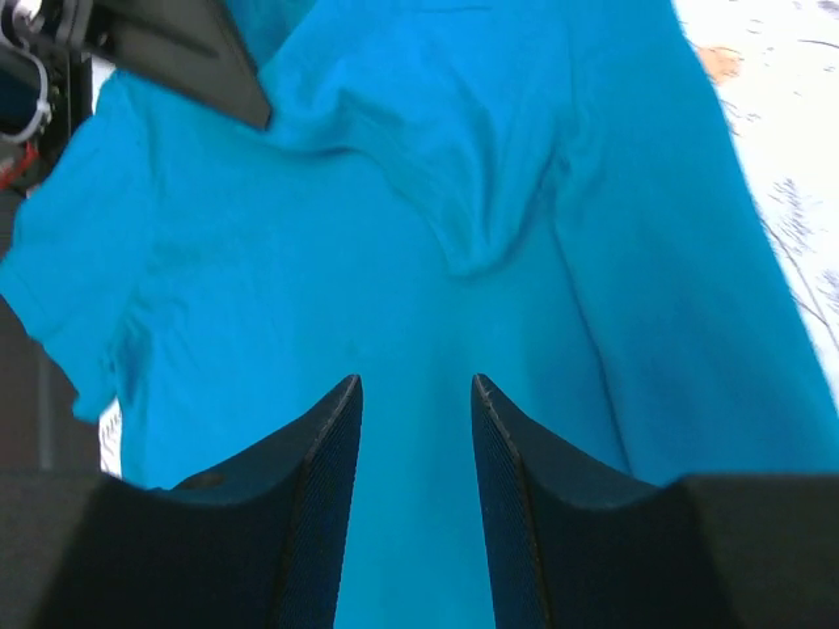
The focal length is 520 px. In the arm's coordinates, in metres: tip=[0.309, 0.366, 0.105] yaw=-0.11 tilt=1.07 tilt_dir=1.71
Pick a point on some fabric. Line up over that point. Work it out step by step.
Fabric: pixel (496, 189)
Going straight down, the gripper lands at: (498, 389)
Offset right in the image ≈ 0.004 m
Offset up in the image ≈ 0.088 m
Image right, in the arm's axes = (cos(yaw), sin(yaw)) = (cos(-0.11), sin(-0.11)) = (0.994, -0.110)
Image up, in the arm's axes = (-sin(yaw), cos(yaw)) = (0.110, 0.994)
Move = offset right × image right + offset up × image up = 0.004 × (0.994, -0.110) + 0.088 × (0.110, 0.994) = (0.014, 0.087) m
Goal = tip + move = (0.309, 0.366) + (0.014, 0.087) = (0.323, 0.453) m
Distance to move = √(0.014² + 0.087²) = 0.088 m
Lined up already (within 0.02 m)? 0.088 ≥ 0.02, so no
